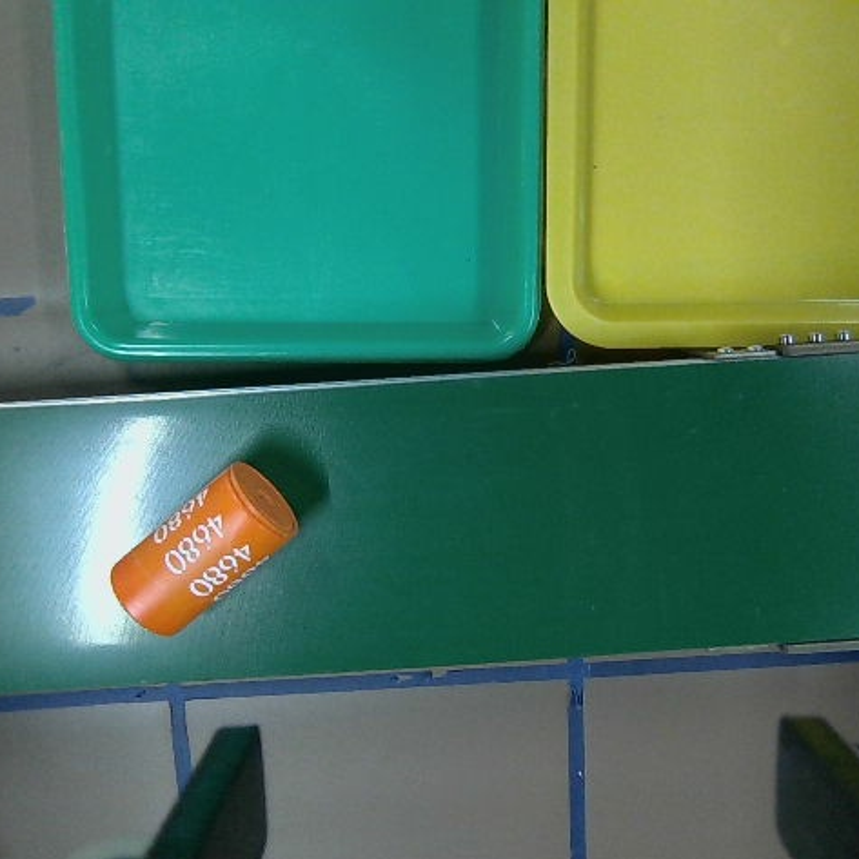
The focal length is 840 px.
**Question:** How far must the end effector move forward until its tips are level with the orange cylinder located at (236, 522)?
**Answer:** 238 mm

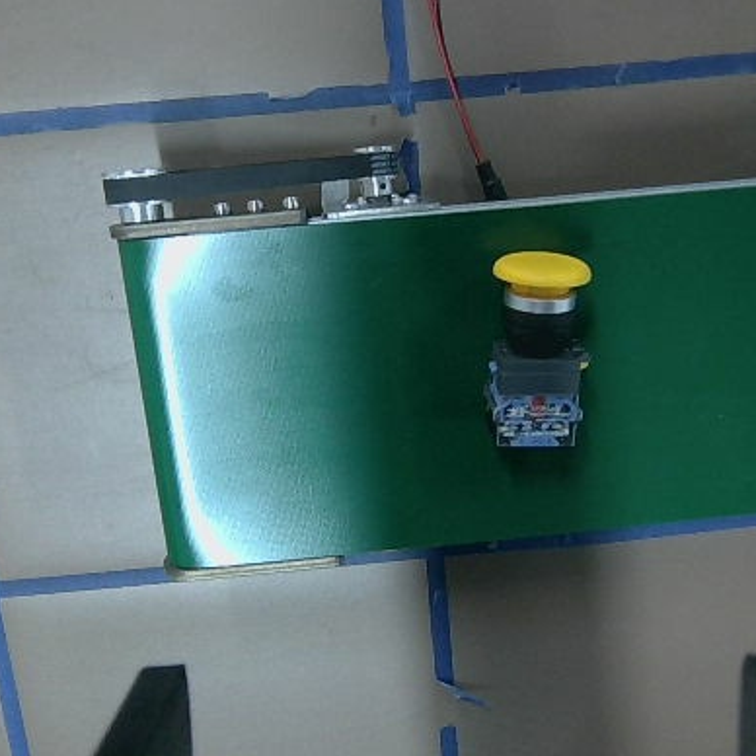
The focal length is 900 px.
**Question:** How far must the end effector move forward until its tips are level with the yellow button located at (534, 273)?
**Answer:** 205 mm

